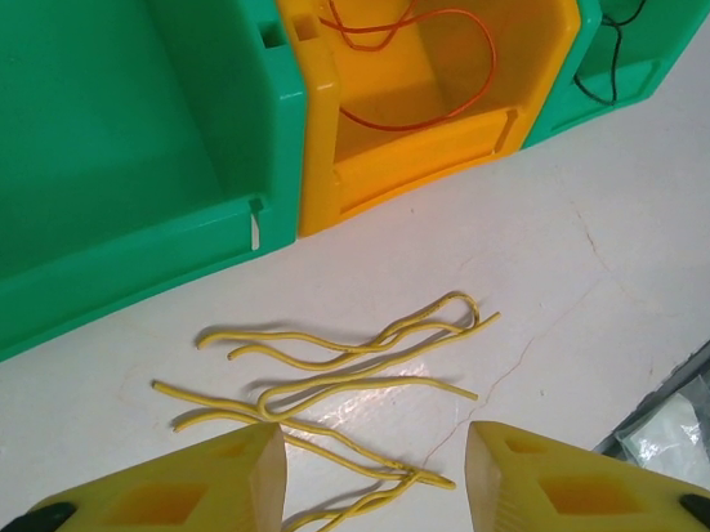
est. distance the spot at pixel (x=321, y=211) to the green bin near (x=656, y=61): 22 cm
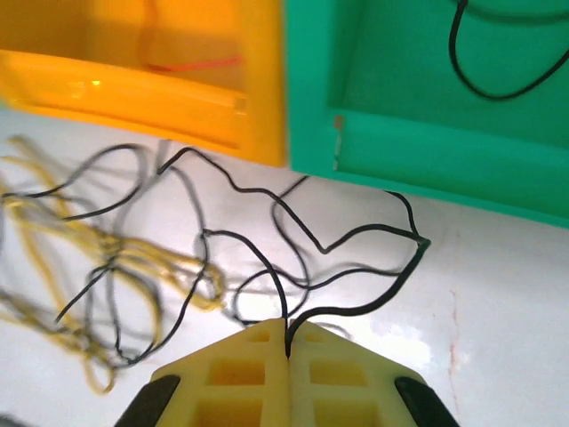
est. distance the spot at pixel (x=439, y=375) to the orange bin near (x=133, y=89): 17 cm
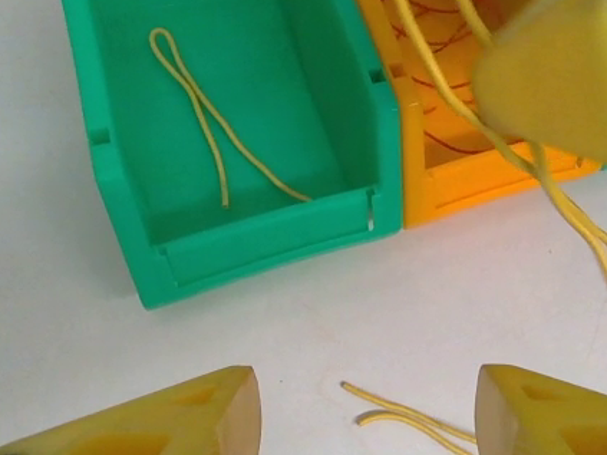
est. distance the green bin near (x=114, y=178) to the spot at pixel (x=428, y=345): 17 cm
